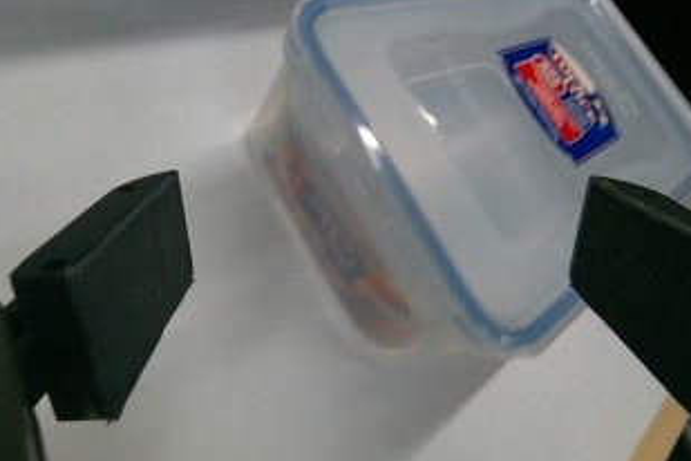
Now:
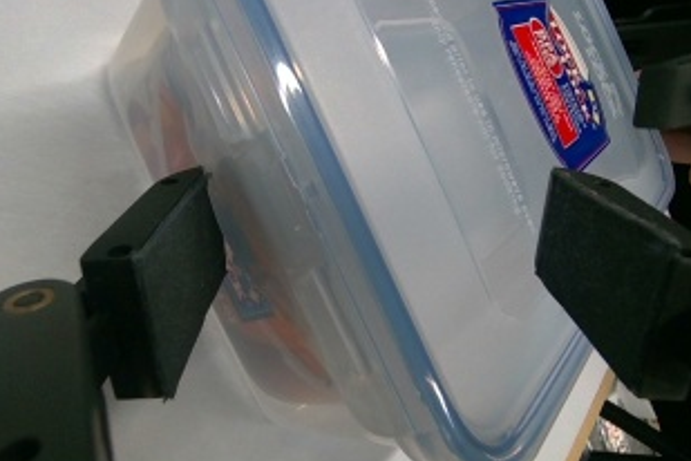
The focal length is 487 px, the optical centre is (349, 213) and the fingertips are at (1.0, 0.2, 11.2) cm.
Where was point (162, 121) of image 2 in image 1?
[286, 160]
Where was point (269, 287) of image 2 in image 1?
[362, 252]
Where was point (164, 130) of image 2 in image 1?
[288, 166]
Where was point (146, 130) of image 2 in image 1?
[276, 168]
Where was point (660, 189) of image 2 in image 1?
[690, 173]
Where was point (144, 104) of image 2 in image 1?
[273, 151]
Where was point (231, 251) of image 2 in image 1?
[337, 235]
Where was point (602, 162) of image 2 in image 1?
[611, 152]
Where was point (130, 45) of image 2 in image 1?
[262, 117]
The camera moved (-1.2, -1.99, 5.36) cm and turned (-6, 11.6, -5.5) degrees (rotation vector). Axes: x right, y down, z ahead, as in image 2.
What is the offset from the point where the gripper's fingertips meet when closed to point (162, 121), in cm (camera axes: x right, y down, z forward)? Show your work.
In image 1: (286, 160)
Lens distortion: small
With the camera's turn undone = (286, 160) rotated by (6, -11.6, 5.5) degrees = (188, 92)
Shift in y = 92 - 121 = -29 px
Pixels from centre = 92 - 213 = -121 px
Depth = (focal length * move down - pixels from centre * move ahead) / shift = (487 * (-1.99) - (-121) * 5.36) / (-29) = (-969.13 - (-648.56)) / (-29) = -320.57 / (-29) = 11.1 cm
Right of the camera = (x - centre x) * depth / focal length = (162 - 349) * 11.1 / 487 = -4.3 cm
Down from the camera = (y - centre y) * depth / focal length = (121 - 213) * 11.1 / 487 = -2.1 cm
From the fingertips = (right, down, depth) - fingertips = (-4.3, -2.1, 11.1) - (1.0, 0.2, 11.2) = (-5.3, -2.3, -0.1) cm
Would closing now pinch that exact spot? no
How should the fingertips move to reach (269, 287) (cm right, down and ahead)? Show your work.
In image 1: (362, 252)
Lens distortion: small
With the camera's turn undone = (362, 252) rotated by (6, -11.6, 5.5) degrees = (261, 197)
Shift in y = 197 - 287 = -90 px
Pixels from centre = 197 - 213 = -16 px
Depth = (focal length * move down - pixels from centre * move ahead) / shift = (487 * (-1.99) - (-16) * 5.36) / (-90) = (-969.13 - (-85.76)) / (-90) = -883.37 / (-90) = 9.8 cm
Right of the camera = (x - centre x) * depth / focal length = (269 - 349) * 9.8 / 487 = -1.6 cm
Down from the camera = (y - centre y) * depth / focal length = (287 - 213) * 9.8 / 487 = 1.5 cm
From the fingertips = (right, down, depth) - fingertips = (-1.6, 1.5, 9.8) - (1.0, 0.2, 11.2) = (-2.6, 1.3, -1.4) cm
Would closing now pinch that exact spot? maybe
